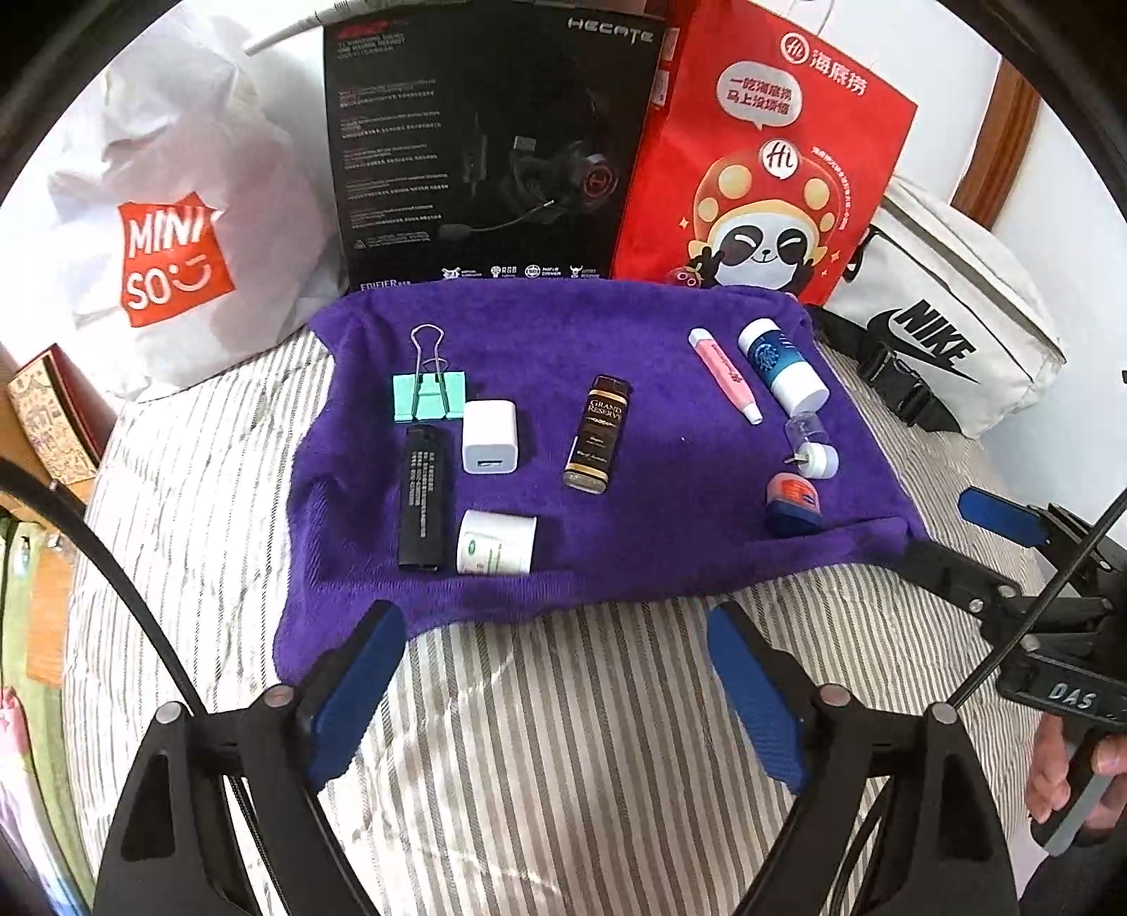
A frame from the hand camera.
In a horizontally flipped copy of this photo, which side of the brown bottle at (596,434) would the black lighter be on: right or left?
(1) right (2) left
(1)
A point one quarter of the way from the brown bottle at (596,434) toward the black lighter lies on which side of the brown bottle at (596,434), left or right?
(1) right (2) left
(2)
